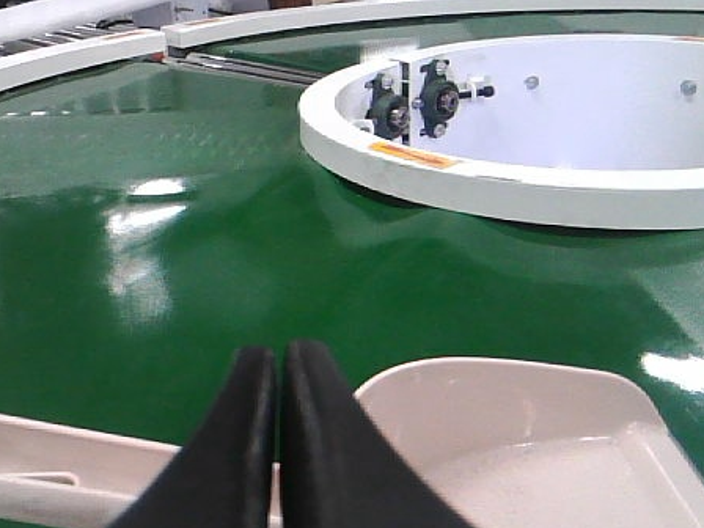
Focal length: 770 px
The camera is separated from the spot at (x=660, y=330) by 18.4 inches.
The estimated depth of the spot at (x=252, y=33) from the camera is 56.8 inches.
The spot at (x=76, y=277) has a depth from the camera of 21.2 inches.
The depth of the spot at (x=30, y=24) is 64.2 inches.
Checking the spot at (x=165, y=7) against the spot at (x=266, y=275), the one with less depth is the spot at (x=266, y=275).
